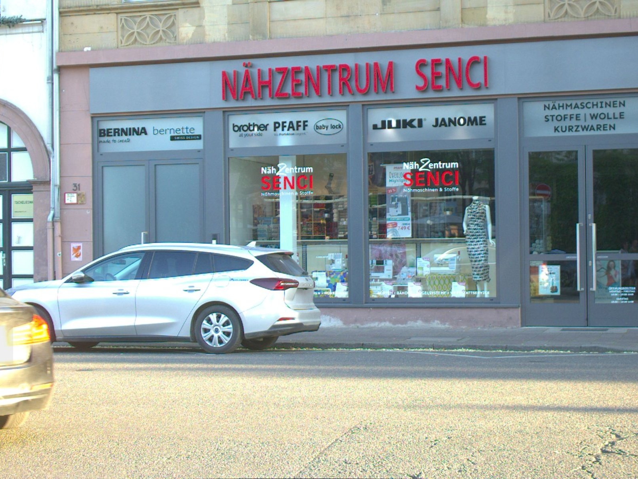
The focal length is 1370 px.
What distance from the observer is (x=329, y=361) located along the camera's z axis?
1639cm

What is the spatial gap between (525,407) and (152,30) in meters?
13.7

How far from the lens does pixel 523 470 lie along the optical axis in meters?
8.28

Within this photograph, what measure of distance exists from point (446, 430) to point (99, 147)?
14491 millimetres

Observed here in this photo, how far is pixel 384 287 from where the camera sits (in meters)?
22.1

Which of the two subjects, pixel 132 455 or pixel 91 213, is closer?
pixel 132 455

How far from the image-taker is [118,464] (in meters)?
8.87

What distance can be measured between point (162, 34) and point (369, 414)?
44.0ft

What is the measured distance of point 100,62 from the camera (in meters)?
23.1

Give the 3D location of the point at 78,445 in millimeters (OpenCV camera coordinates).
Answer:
(-1704, 1452, 9670)

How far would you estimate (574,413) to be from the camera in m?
10.7

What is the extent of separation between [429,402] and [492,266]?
33.6 feet

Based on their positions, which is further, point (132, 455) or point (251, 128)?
point (251, 128)

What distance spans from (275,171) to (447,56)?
3.37 metres

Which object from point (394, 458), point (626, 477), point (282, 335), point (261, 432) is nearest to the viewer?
point (626, 477)

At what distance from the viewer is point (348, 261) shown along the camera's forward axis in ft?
75.6

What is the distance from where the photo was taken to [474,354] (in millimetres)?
18067

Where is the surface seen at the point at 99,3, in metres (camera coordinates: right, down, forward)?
(-3.76, -4.01, 23.31)

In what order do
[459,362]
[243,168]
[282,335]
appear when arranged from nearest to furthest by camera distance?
[459,362], [282,335], [243,168]

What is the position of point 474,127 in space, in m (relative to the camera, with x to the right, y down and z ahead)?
(2.43, -1.74, 21.42)

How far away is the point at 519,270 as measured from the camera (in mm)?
21063

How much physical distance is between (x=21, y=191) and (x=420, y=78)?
24.5 ft

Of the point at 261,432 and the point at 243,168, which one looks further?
the point at 243,168
